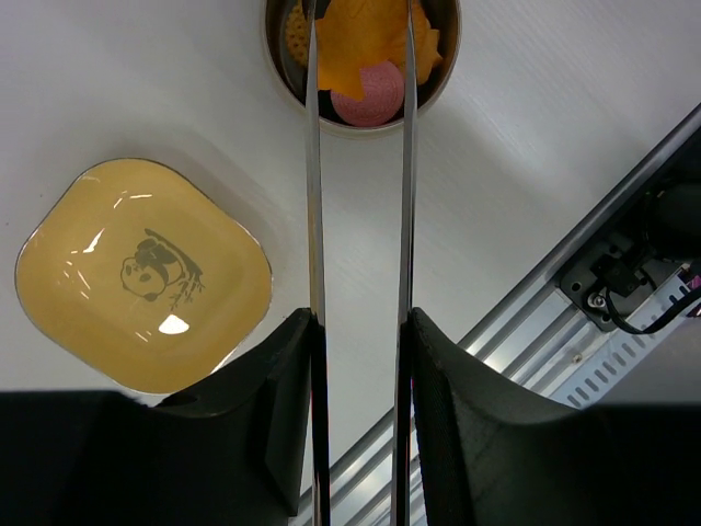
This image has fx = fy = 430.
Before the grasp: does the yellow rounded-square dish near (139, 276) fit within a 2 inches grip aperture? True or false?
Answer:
false
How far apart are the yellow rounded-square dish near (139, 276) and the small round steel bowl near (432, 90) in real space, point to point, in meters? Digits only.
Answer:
0.235
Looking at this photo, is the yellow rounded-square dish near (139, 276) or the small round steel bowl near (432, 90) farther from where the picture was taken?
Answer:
yellow rounded-square dish
